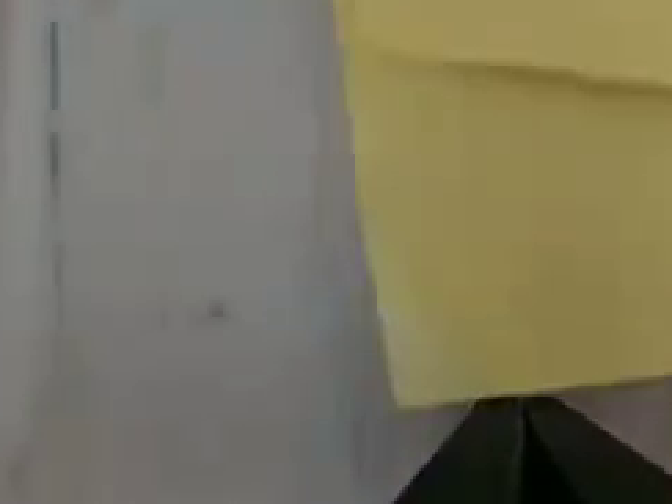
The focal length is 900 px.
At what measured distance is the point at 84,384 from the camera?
11.5 cm

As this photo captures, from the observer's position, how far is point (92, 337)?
115 millimetres

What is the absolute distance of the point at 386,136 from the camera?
0.368ft

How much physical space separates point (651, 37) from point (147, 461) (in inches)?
3.21

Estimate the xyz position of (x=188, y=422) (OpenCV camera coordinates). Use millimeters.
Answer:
(-18, 21, 113)

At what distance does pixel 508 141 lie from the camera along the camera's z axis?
0.362ft

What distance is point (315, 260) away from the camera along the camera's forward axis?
0.112 metres

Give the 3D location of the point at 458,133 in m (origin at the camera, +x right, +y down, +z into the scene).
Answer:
(0.015, -0.015, 0.111)

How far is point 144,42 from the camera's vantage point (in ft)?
0.382

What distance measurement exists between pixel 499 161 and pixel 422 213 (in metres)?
0.011

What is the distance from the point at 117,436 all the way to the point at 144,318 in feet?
0.049

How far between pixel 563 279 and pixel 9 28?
2.97 inches

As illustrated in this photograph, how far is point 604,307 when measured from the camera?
0.107 m

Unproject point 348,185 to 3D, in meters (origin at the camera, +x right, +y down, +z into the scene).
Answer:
(0.002, -0.008, 0.112)

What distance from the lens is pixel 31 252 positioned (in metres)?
0.116

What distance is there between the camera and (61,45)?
0.118 metres

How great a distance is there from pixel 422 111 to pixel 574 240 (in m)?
0.025
